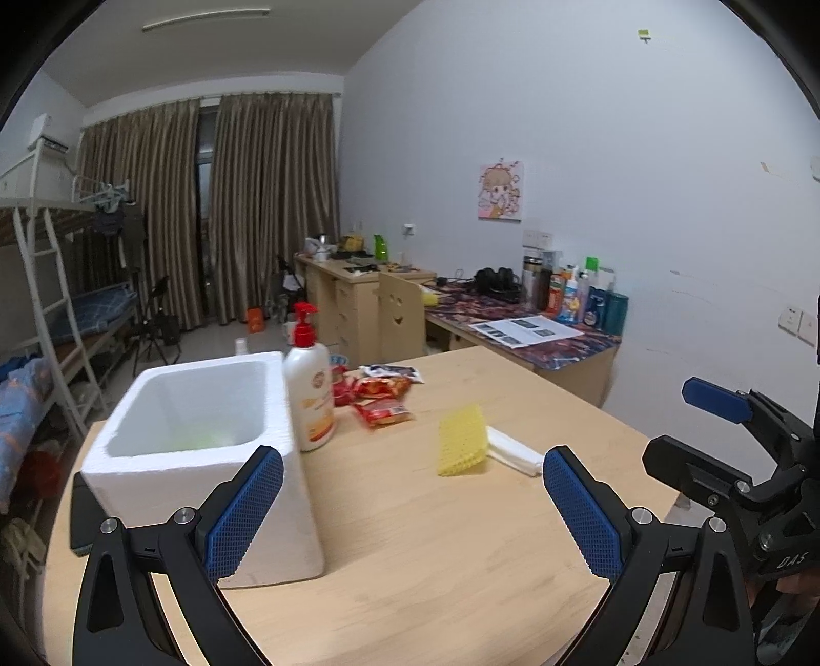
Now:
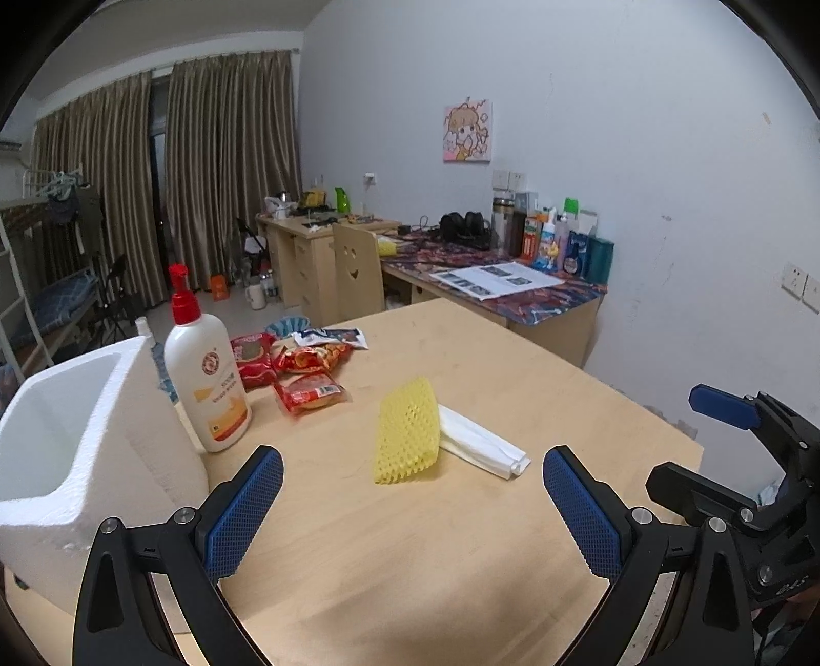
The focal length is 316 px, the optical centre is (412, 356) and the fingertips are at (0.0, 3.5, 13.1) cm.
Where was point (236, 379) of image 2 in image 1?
[331, 395]
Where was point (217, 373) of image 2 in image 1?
[321, 388]
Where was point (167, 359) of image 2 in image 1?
[287, 373]
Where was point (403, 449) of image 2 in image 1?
[461, 450]
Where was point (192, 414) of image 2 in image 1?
[297, 418]
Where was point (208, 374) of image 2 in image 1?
[315, 388]
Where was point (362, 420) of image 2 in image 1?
[426, 433]
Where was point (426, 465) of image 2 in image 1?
[477, 462]
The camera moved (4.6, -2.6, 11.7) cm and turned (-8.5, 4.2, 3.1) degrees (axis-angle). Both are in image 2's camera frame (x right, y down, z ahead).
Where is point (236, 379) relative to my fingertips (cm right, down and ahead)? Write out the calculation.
Same point in image 1: (331, 395)
Lens distortion: too large to triangulate
Depth by eye ≈ 29.7 cm
Right of the camera ≈ -18.6 cm
Down from the camera ≈ 2.4 cm
Offset = (right, down, depth) − fingertips = (-18.6, 2.4, 29.7) − (0.0, 3.5, 13.1) = (-18.6, -1.1, 16.6) cm
Is that point where the fingertips would close? no
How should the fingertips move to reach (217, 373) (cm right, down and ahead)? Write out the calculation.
Same point in image 1: (321, 388)
Lens distortion: too large to triangulate
Depth by eye ≈ 26.3 cm
Right of the camera ≈ -18.9 cm
Down from the camera ≈ 1.6 cm
Offset = (right, down, depth) − fingertips = (-18.9, 1.6, 26.3) − (0.0, 3.5, 13.1) = (-18.9, -1.9, 13.2) cm
Is that point where the fingertips would close? no
